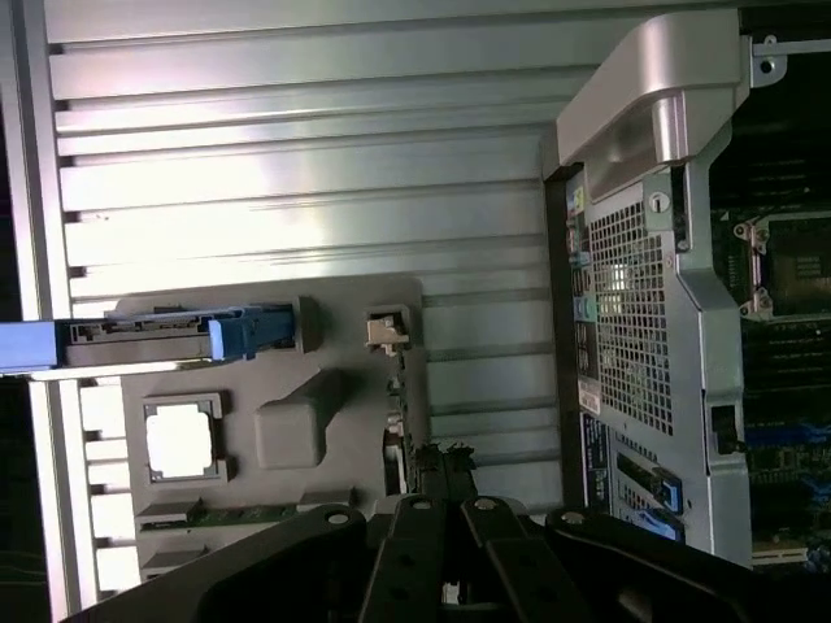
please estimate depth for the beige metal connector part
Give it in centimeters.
24.5 centimetres
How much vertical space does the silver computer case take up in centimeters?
16.6 centimetres
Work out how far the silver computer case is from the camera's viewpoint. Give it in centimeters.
24.4 centimetres
